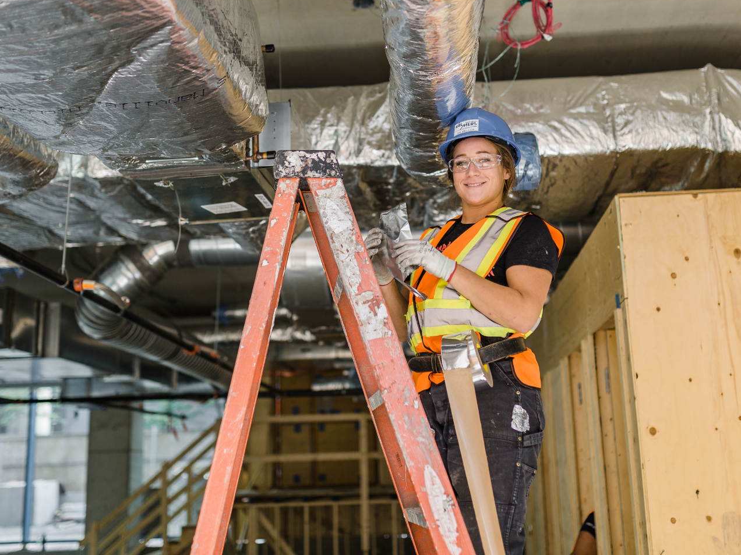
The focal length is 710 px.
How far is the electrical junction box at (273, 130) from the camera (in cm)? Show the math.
Edge pixels: (269, 103), (269, 166)
True span ≈ 23.4 cm
Span in the image = 166 - 103 = 63 px
Distance from the camera = focal length * true span / span in the image = 710 * 23.4 / 63 = 263.7 cm
